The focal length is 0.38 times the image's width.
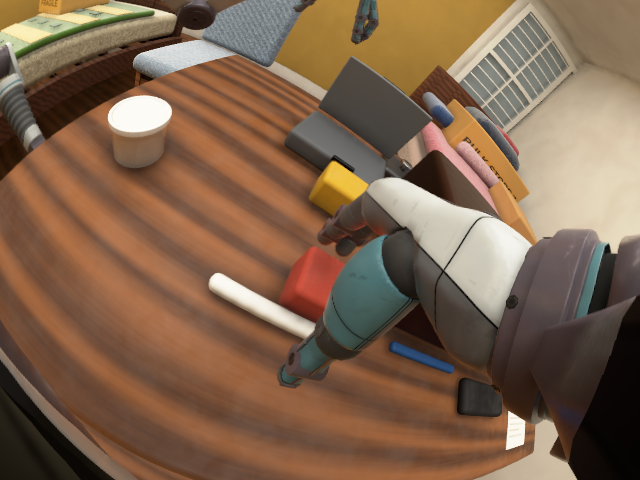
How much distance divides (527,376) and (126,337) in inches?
11.33

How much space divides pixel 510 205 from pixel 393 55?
1.972m

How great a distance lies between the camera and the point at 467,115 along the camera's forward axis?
3.775 feet

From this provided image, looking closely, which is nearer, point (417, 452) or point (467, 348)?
point (467, 348)

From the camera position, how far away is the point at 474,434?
0.322 m

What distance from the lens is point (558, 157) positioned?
1312 mm

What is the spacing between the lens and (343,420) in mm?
243

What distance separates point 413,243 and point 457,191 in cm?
29.6

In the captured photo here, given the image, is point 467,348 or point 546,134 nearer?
point 467,348

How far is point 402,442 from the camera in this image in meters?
0.256

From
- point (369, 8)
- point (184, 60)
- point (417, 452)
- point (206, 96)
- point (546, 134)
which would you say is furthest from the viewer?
point (546, 134)

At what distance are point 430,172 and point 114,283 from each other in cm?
47.9

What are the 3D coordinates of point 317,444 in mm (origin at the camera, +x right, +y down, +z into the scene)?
(-3, 238, 212)

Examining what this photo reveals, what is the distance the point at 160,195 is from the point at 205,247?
9.9 centimetres

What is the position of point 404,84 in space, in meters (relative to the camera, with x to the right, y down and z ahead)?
(0.914, -1.682, 2.141)

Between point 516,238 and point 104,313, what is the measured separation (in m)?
0.316

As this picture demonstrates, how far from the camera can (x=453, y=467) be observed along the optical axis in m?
0.259

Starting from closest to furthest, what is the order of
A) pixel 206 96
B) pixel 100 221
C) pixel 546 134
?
1. pixel 100 221
2. pixel 206 96
3. pixel 546 134

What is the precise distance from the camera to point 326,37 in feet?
6.403

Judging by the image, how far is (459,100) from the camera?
65.60 inches

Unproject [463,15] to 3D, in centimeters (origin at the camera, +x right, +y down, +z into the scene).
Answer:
(142.9, -223.6, 135.6)

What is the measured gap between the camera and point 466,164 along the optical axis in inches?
48.93

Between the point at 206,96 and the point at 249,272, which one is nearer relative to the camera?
the point at 249,272
